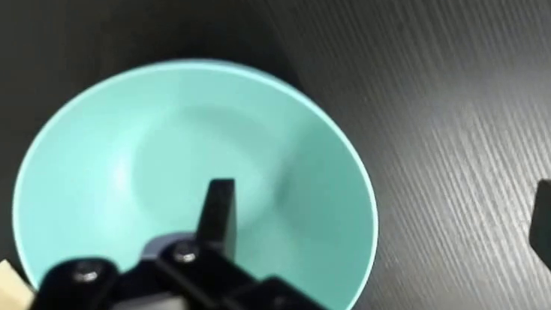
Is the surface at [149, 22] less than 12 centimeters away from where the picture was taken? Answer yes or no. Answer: no
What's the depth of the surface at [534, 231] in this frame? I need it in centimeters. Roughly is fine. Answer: 16 centimeters
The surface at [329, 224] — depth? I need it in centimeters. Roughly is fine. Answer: 30 centimeters
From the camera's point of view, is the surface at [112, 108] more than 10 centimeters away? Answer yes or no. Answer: yes
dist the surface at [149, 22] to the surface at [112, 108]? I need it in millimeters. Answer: 57 millimeters
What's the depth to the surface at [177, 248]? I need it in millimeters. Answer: 116 millimeters
